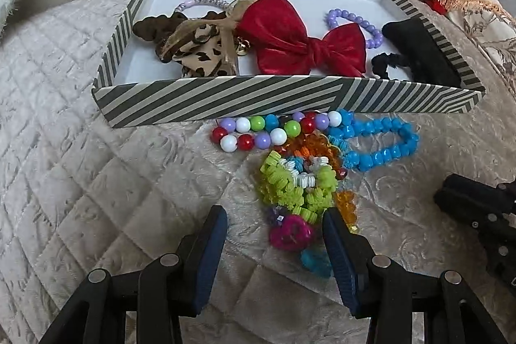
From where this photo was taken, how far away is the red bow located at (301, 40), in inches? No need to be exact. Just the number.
7
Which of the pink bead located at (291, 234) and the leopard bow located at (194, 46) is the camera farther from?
leopard bow
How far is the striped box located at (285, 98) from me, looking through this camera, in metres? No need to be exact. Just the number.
0.15
